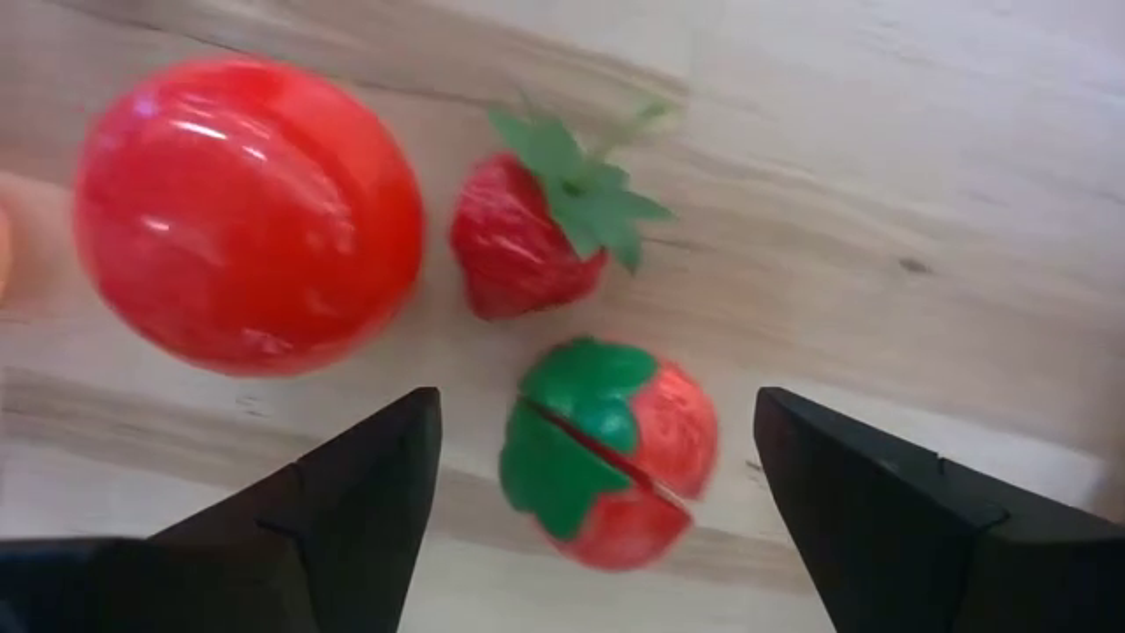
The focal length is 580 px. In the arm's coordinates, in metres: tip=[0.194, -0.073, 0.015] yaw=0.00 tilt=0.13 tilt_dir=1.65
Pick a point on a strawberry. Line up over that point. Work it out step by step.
Strawberry: at (549, 204)
Going straight down, the gripper lands at: (614, 412)
Error right in the picture ≈ -0.012 m
Error up in the picture ≈ 0.038 m
Picture right, in the arm's axes = (cos(yaw), sin(yaw)) = (cos(0.00), sin(0.00)) = (1.000, 0.000)
Picture up, in the arm's axes = (-sin(yaw), cos(yaw)) = (0.000, 1.000)
Move = error right × picture right + error up × picture up = -0.012 × (1.000, 0.000) + 0.038 × (0.000, 1.000) = (-0.012, 0.038) m
Goal = tip + move = (0.194, -0.073) + (-0.012, 0.038) = (0.182, -0.035) m
Distance to move = √((-0.012)² + 0.038²) = 0.040 m
Lined up before moving (within 0.02 m)? 0.040 ≥ 0.02, so no
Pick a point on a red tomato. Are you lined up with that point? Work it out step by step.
Red tomato: at (248, 208)
Going straight down, the gripper lands at: (614, 412)
Error right in the picture ≈ -0.058 m
Error up in the picture ≈ 0.038 m
Picture right, in the arm's axes = (cos(yaw), sin(yaw)) = (cos(0.00), sin(0.00)) = (1.000, 0.000)
Picture up, in the arm's axes = (-sin(yaw), cos(yaw)) = (0.000, 1.000)
Move = error right × picture right + error up × picture up = -0.058 × (1.000, 0.000) + 0.038 × (0.000, 1.000) = (-0.058, 0.038) m
Goal = tip + move = (0.194, -0.073) + (-0.058, 0.038) = (0.136, -0.035) m
Distance to move = √((-0.058)² + 0.038²) = 0.069 m
Lined up (within 0.02 m)? 0.069 ≥ 0.02, so no
